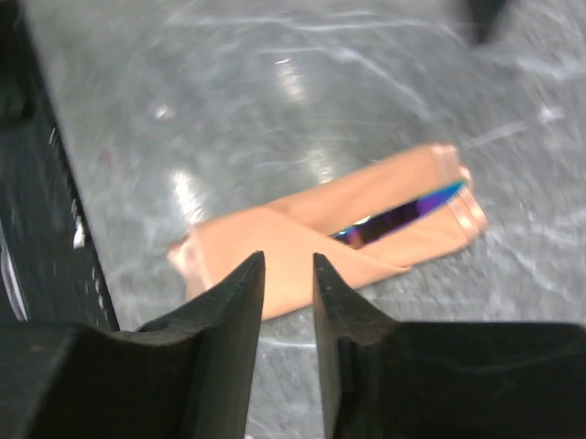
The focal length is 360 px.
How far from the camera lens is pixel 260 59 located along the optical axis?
32.2cm

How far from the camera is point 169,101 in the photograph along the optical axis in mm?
318

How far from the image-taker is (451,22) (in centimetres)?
32.7

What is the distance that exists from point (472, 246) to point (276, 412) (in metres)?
0.22

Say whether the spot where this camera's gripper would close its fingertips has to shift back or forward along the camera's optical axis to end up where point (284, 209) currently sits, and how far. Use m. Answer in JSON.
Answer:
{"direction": "forward", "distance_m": 0.141}

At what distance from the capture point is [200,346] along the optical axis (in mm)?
61

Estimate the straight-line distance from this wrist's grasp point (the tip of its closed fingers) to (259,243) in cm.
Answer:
13.9

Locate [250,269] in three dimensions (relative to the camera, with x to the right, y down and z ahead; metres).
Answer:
(-0.017, 0.018, 0.122)

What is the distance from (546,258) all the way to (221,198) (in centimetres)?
28.6

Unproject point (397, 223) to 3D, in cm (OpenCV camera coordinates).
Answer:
(8.0, 0.5, 29.5)

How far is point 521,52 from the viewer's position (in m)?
0.33

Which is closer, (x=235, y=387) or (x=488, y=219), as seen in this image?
(x=235, y=387)

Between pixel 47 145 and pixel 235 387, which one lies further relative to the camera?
pixel 47 145

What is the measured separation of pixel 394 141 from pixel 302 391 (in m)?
0.23

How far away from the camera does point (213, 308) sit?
0.288 feet

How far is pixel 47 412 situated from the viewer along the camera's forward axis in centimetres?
3.0

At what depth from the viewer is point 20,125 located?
1.026 feet

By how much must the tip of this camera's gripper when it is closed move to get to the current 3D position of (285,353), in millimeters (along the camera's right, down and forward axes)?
(-7, 95, 150)

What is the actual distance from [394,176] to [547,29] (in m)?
0.21

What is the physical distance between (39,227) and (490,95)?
0.41 metres

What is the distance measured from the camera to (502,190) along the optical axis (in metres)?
0.31

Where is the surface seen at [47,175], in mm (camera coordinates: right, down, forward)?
(-219, -37, 309)

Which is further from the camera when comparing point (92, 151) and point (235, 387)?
point (92, 151)

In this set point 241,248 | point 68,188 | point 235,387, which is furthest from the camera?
point 68,188

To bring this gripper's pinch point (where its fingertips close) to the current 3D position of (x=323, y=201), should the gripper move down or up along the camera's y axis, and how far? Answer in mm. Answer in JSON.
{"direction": "up", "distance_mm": 32}

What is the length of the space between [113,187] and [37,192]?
0.06 meters

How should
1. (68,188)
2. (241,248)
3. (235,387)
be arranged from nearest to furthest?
(235,387)
(241,248)
(68,188)
